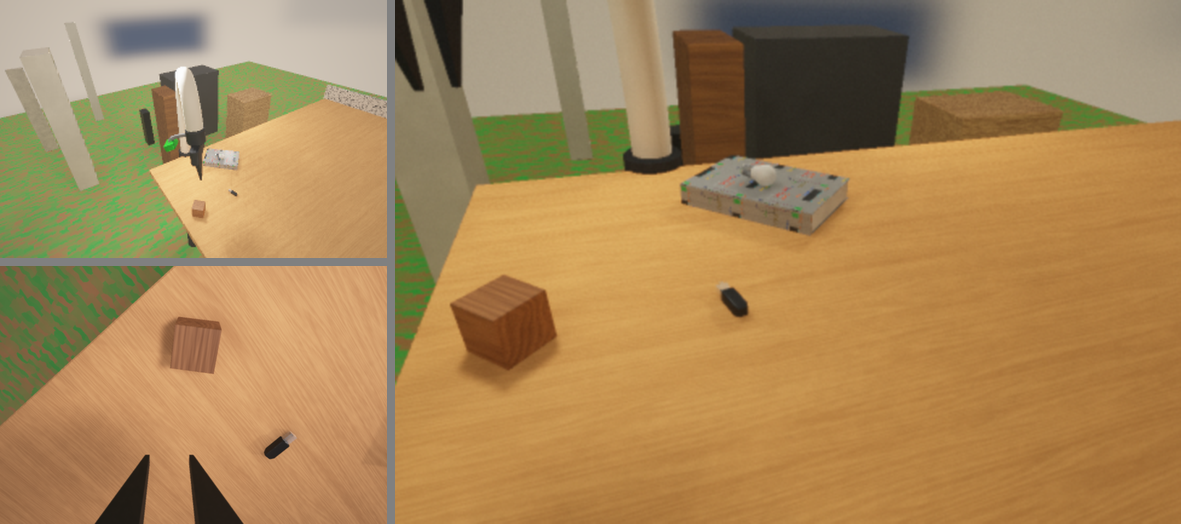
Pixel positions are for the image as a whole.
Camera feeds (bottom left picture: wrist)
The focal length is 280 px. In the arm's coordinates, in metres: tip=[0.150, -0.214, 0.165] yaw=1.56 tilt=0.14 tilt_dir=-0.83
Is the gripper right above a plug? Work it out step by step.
Plug: pixel (279, 445)
Going straight down, the gripper lands at: (184, 365)
Gap right in the picture ≈ 0.133 m
Gap up in the picture ≈ -0.126 m
Picture right, in the arm's axes = (cos(yaw), sin(yaw)) = (cos(1.56), sin(1.56)) = (0.011, 1.000)
Picture up, in the arm's axes = (-sin(yaw), cos(yaw)) = (-1.000, 0.011)
Move = gap right * picture right + gap up * picture up = 0.133 * (0.011, 1.000) + (-0.126) * (-1.000, 0.011) = (0.127, 0.132) m
Target = tip + move = (0.150, -0.214) + (0.127, 0.132) = (0.277, -0.082) m
Length of the move = sqrt(0.127^2 + 0.132^2) = 0.183 m
Lined up (within 0.02 m)? 0.183 >= 0.02, so no
